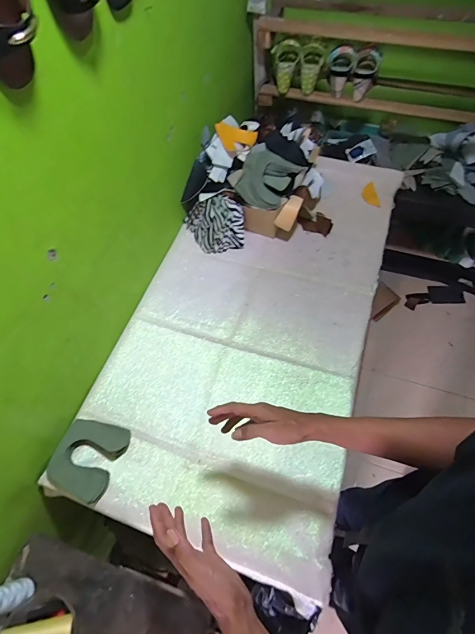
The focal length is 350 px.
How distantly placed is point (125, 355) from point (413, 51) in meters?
1.273

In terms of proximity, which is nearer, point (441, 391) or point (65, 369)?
point (65, 369)

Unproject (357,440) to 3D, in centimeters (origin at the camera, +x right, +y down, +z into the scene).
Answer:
(17.1, 17.5, 49.2)

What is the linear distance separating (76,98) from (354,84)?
93.7 cm

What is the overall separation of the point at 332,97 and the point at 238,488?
1.196 meters

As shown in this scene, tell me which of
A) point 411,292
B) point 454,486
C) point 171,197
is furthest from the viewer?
point 411,292

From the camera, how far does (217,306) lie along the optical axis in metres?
0.940

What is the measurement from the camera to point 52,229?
588mm

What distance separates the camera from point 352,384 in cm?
80.9

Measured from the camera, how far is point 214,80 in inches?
39.59

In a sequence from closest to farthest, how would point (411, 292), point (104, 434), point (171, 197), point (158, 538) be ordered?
point (158, 538) < point (104, 434) < point (171, 197) < point (411, 292)

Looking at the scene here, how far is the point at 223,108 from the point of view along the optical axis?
1115mm

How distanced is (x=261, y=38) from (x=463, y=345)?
150.5cm

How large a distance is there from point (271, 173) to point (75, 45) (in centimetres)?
54.8

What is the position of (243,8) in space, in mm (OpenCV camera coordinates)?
(17, -919, 1030)

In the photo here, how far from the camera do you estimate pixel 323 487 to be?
718 mm

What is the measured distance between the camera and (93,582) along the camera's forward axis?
0.665 metres

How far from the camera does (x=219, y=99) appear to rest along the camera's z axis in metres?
1.060

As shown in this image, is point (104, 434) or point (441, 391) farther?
point (441, 391)

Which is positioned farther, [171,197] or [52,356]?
[171,197]

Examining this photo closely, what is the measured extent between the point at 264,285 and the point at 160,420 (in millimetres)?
448

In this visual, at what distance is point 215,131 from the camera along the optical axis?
3.374 feet

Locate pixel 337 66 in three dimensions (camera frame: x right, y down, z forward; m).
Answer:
(0.331, -0.830, 1.147)
